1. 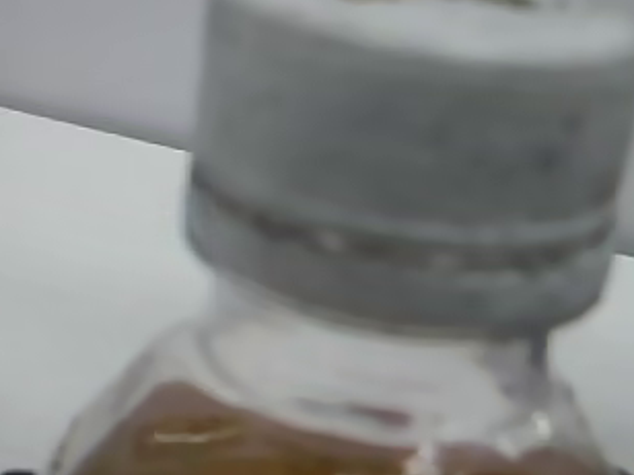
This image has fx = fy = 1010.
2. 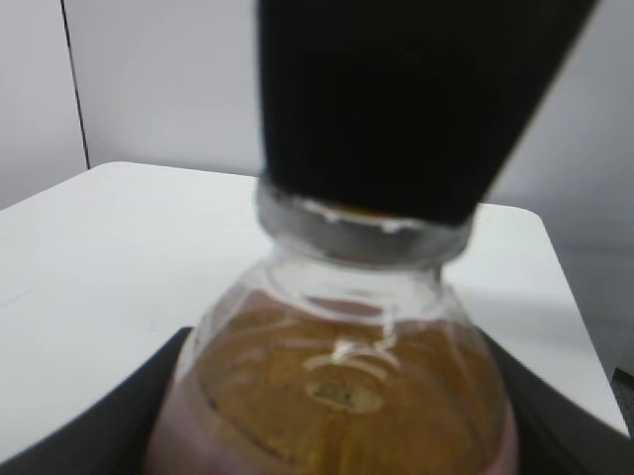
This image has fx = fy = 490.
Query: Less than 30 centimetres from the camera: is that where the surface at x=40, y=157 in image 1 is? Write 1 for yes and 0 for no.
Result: 0
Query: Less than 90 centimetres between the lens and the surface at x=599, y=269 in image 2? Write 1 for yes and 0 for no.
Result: 1
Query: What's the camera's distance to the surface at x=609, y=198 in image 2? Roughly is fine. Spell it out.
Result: fifty-five centimetres
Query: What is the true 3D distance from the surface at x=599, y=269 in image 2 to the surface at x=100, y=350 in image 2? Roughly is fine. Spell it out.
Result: fifty-five centimetres
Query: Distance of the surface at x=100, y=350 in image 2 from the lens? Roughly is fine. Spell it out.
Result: thirty centimetres
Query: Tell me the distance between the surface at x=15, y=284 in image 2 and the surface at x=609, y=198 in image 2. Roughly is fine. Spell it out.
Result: fifty-nine centimetres
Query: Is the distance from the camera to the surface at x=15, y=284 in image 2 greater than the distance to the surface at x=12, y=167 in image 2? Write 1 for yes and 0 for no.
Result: 0
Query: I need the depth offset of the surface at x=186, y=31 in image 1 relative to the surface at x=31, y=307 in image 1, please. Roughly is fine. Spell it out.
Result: twenty centimetres
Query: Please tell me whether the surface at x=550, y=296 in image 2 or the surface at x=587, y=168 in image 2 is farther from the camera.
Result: the surface at x=587, y=168 in image 2
